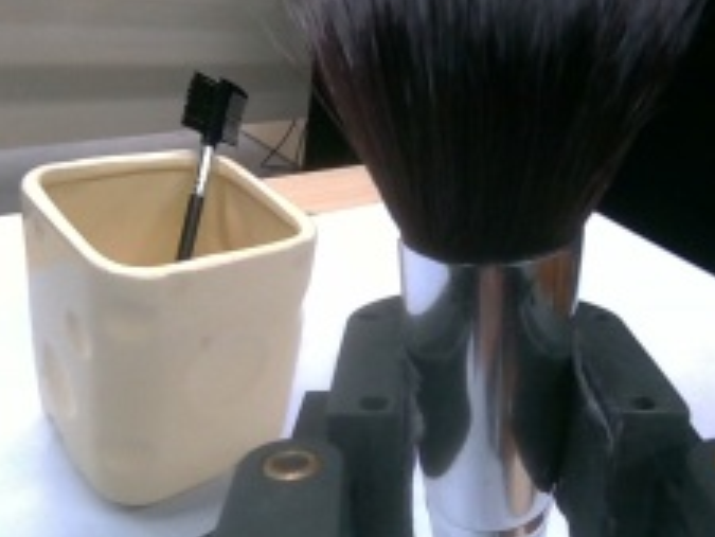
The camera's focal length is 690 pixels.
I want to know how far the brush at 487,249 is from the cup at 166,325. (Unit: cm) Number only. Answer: 15.9
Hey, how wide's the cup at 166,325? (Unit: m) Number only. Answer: 0.097
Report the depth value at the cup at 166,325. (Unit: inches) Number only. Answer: 8.3
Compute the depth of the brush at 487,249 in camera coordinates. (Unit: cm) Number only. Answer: 7.7
